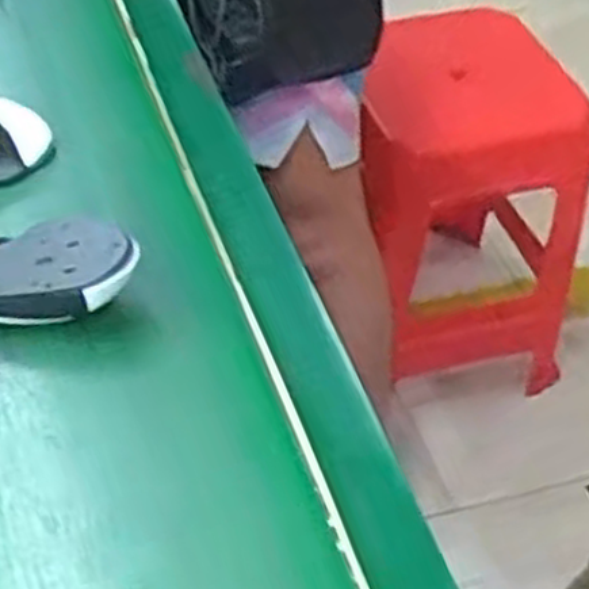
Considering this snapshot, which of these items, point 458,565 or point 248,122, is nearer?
point 248,122

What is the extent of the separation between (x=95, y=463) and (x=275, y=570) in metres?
0.127

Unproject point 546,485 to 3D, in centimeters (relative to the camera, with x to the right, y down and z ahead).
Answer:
(35.1, 26.7, 149.2)

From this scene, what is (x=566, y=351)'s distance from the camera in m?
1.623

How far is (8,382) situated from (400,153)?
0.722 meters

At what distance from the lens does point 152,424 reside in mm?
666

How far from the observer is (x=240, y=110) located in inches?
40.80

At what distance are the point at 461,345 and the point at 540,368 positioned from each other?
7.68 inches

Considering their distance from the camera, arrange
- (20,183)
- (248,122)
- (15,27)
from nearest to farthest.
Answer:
(20,183), (15,27), (248,122)

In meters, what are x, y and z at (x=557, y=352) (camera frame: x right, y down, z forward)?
(0.392, 0.088, 1.615)

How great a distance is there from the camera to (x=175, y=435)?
0.664 metres

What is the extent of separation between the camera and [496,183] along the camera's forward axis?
4.474ft

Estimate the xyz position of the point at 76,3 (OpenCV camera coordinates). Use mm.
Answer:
(-196, -260, 964)

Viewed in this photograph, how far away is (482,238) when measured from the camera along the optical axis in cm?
188.0

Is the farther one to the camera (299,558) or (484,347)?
(484,347)

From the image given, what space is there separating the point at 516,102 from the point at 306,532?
2.853ft

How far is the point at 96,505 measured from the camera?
614mm

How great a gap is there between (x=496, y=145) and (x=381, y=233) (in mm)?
187

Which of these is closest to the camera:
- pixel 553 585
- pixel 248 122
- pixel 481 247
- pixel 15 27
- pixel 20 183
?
pixel 20 183

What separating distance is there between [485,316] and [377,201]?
285 millimetres

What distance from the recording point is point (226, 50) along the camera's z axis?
0.970m

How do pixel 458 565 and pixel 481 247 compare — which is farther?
pixel 481 247

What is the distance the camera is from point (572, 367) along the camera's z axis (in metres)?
1.602
